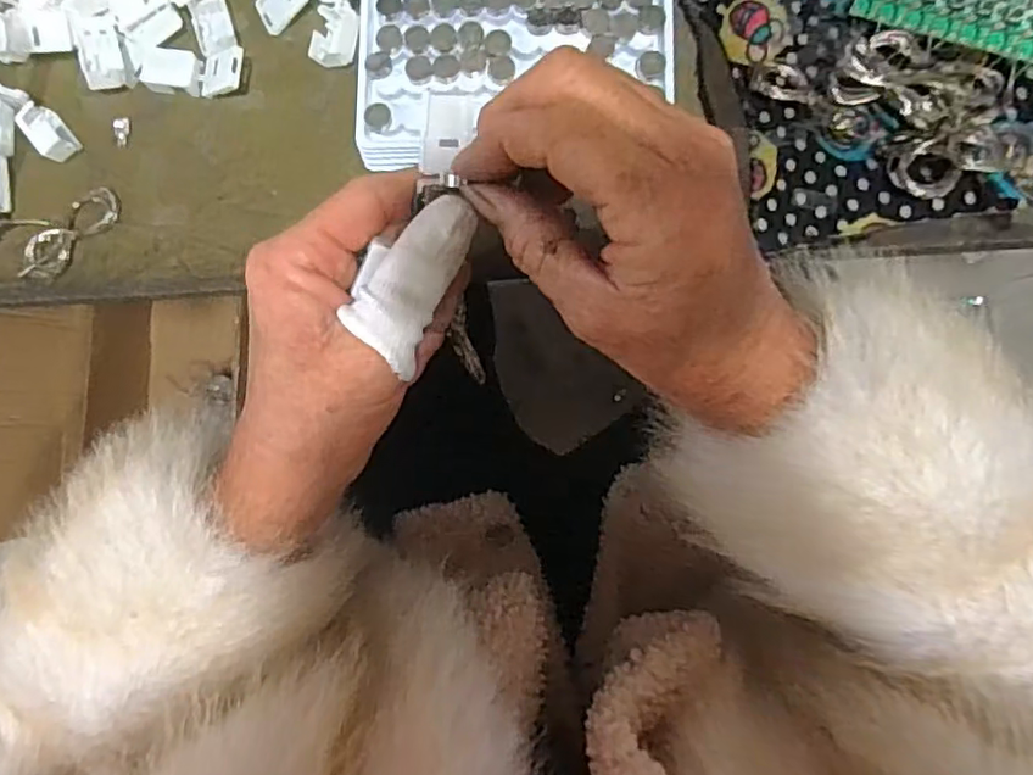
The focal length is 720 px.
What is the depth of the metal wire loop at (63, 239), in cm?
34.2
